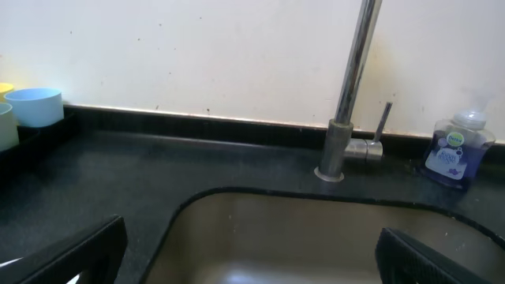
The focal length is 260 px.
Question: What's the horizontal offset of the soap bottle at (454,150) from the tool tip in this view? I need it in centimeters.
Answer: Close to 28.6 cm right.

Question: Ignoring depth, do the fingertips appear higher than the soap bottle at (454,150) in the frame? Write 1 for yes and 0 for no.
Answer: 0.

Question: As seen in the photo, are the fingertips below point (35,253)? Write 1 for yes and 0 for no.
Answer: 0.

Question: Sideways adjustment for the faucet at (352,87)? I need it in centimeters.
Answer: Close to 11.5 cm right.

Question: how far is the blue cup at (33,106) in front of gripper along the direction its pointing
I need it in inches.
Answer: The blue cup at (33,106): 10.3 in.

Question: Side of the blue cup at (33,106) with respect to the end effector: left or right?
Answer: Left, judging by the image.

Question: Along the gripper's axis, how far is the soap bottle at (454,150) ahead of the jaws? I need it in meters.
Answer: About 0.266 m, forward only.

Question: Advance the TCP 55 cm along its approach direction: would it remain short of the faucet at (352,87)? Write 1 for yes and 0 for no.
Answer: 0

